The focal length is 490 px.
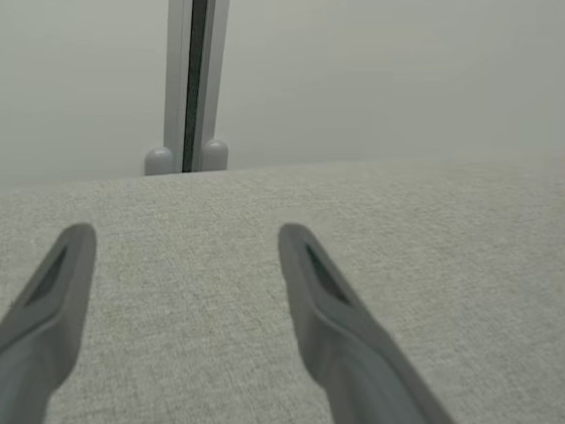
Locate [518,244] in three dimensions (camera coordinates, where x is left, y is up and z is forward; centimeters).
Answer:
(-13.2, -1.9, 29.3)

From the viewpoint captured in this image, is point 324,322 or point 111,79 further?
point 111,79

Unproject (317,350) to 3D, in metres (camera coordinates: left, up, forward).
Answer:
(-0.006, -0.024, 0.085)

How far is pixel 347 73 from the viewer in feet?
2.503

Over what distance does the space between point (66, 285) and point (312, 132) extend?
2.394ft

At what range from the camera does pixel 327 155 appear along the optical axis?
0.822m

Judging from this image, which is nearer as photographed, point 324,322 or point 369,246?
point 324,322

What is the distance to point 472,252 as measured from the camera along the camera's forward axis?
277mm

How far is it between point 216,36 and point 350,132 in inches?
11.13

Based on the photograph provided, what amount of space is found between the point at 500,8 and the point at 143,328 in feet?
2.702

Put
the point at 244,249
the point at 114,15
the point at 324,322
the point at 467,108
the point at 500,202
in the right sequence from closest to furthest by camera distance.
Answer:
the point at 324,322, the point at 244,249, the point at 500,202, the point at 114,15, the point at 467,108

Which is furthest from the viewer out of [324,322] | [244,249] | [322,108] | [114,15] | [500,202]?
[322,108]

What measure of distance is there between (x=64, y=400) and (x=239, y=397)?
61mm

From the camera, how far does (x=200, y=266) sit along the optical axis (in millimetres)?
231

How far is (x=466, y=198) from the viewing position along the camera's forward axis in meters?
0.345

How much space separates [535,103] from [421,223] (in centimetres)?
78.3

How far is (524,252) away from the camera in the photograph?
286 millimetres

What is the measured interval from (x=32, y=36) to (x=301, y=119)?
0.404m

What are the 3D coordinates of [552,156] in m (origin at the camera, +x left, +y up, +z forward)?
(-0.239, 0.050, 0.472)

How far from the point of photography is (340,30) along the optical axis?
722 millimetres

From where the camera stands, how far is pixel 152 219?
268mm

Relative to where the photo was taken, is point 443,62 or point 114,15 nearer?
point 114,15

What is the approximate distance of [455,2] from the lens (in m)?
0.778
